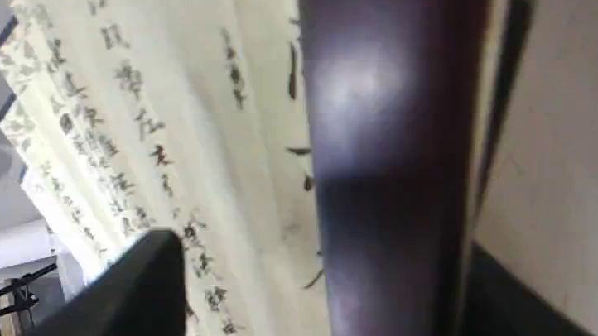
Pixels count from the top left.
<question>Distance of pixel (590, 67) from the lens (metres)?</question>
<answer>0.156</answer>
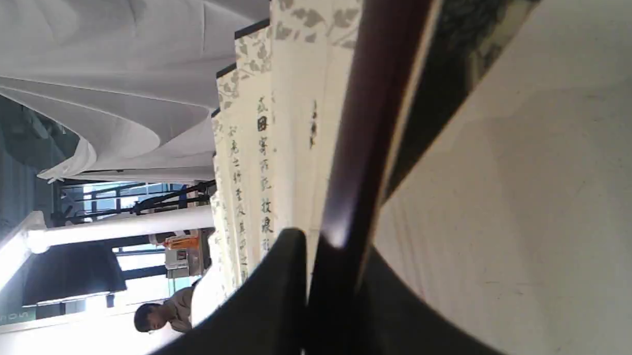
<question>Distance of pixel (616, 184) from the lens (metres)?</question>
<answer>0.178</answer>
